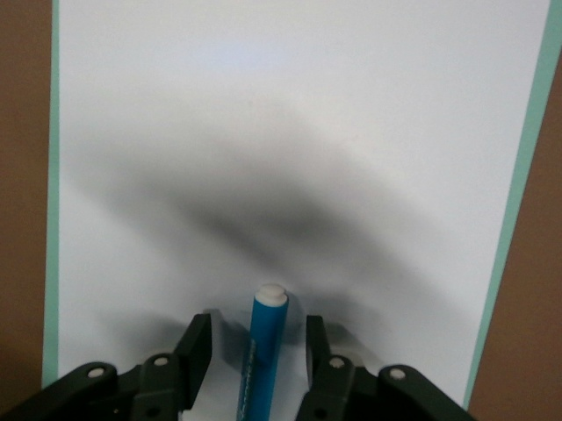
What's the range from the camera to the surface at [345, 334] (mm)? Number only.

168

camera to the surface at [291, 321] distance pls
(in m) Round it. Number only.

0.17

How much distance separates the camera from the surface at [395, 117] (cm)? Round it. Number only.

15

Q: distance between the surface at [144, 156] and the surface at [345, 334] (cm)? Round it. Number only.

13

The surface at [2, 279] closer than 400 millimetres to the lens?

Yes

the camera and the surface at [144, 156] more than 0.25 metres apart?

No

